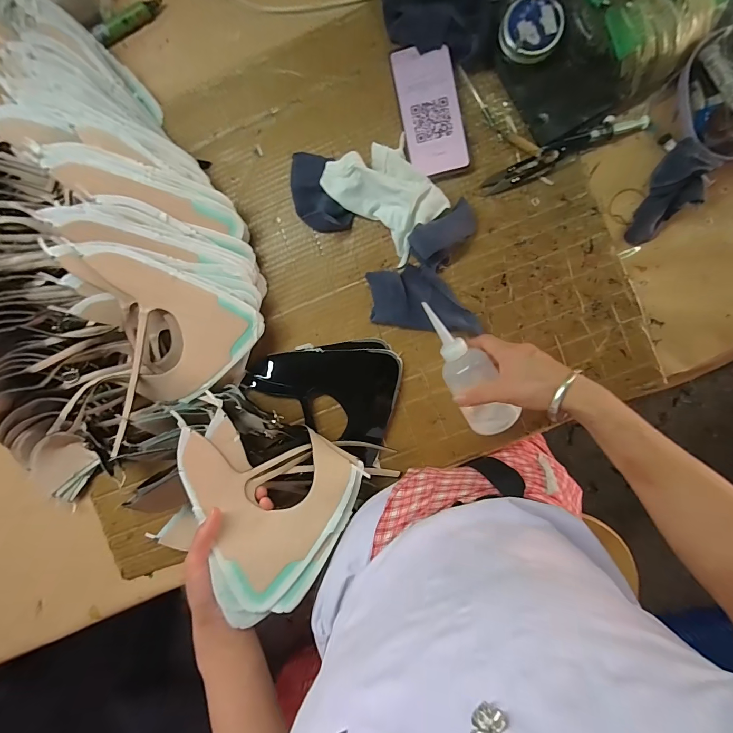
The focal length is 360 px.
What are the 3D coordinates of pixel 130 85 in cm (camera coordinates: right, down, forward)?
(-31.1, -37.1, 48.0)

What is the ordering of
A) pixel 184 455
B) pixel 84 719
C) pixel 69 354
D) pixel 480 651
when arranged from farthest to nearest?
pixel 84 719 > pixel 69 354 > pixel 184 455 > pixel 480 651

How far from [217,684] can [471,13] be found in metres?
0.771

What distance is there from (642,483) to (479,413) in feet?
0.547

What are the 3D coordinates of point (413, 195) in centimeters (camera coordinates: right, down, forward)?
(5.7, -20.8, 44.5)

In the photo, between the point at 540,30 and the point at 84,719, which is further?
the point at 84,719

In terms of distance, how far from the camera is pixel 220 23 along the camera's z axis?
491mm

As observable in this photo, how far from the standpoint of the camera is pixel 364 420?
839 millimetres

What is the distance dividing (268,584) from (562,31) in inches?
27.41

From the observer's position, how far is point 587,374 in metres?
0.475

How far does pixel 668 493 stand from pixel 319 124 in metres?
0.563

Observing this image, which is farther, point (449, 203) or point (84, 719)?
point (84, 719)

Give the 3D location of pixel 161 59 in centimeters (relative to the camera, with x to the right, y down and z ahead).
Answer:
(-28.1, -42.1, 50.0)

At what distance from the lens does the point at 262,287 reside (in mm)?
493

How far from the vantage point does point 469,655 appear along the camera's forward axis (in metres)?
0.192

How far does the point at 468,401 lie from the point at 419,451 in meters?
0.127

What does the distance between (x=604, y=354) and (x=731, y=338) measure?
0.156m

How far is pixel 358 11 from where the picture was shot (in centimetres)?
46.6

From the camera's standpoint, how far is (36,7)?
1.463ft

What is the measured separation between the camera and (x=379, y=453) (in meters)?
0.505

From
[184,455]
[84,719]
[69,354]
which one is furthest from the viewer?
[84,719]

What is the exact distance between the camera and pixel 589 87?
0.428 m

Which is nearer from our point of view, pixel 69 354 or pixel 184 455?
pixel 184 455
